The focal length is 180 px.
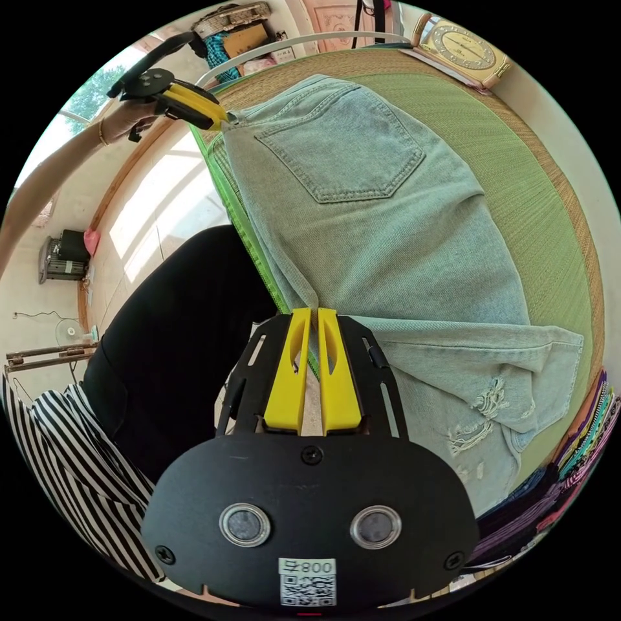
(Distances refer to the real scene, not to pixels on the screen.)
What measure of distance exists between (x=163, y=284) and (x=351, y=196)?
0.666ft

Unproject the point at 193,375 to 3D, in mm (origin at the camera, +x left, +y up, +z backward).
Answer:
(127, -63, -163)

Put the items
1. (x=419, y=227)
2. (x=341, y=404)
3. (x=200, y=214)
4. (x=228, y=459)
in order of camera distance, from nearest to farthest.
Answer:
(x=228, y=459)
(x=341, y=404)
(x=419, y=227)
(x=200, y=214)

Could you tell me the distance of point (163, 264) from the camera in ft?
0.498

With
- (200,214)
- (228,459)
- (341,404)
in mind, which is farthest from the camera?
(200,214)

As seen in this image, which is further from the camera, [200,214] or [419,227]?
[200,214]

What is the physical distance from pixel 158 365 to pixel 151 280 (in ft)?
0.281

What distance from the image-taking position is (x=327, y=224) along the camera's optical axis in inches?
6.11

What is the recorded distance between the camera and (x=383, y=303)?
0.154 m

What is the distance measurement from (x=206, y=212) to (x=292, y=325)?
85.0cm

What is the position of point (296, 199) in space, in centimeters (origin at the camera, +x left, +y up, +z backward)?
(1.5, 11.2, -15.3)

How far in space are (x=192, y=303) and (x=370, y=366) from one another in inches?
6.77

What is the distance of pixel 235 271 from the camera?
192 millimetres

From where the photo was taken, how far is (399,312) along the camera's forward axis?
0.502 ft

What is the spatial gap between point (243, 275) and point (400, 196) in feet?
0.617

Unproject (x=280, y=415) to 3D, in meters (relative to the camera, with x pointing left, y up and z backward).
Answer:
(0.012, -0.037, -0.060)

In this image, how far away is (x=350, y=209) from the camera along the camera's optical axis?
0.150 metres

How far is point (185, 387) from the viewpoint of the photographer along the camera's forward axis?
6.14 inches

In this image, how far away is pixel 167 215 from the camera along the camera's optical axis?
668 mm

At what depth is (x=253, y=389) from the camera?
0.068 metres

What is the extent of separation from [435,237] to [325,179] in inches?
4.62

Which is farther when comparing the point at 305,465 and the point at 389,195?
the point at 389,195

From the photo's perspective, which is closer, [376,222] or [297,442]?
[297,442]
